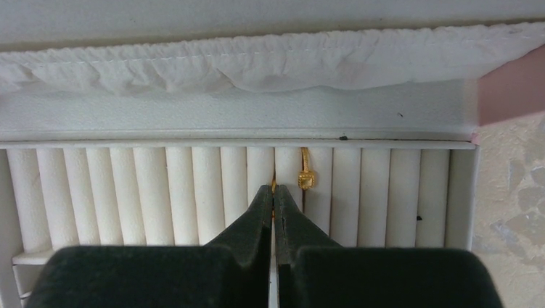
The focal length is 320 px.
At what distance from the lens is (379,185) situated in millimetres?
144

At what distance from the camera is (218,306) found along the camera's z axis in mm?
31

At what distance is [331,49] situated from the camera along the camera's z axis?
0.083 m

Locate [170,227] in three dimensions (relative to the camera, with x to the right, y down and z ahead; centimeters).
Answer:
(-5.2, 3.8, 16.0)

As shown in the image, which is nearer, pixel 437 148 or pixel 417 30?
pixel 417 30

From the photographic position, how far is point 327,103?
128mm

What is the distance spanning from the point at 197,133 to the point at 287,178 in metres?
0.046

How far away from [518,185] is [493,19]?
0.177m

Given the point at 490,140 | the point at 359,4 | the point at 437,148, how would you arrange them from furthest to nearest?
the point at 490,140
the point at 437,148
the point at 359,4

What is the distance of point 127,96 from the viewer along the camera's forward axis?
0.131m

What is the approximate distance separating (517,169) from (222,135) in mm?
191

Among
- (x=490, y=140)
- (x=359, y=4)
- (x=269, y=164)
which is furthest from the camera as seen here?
(x=490, y=140)

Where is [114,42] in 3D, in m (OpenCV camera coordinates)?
(-0.043, -0.030, 0.086)

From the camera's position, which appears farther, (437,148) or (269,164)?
(269,164)

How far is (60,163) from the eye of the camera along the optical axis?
0.528 feet

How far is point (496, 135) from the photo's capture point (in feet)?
0.648

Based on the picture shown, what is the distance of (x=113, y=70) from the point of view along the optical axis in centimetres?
9.5

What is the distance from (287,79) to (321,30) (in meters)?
0.024

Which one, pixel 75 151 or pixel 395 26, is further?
pixel 75 151

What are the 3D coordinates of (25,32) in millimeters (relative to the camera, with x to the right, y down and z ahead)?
(-64, -32, 82)

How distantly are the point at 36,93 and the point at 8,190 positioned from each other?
0.057 m

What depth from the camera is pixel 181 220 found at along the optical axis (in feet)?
0.519

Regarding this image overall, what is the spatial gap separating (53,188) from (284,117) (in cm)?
12.7
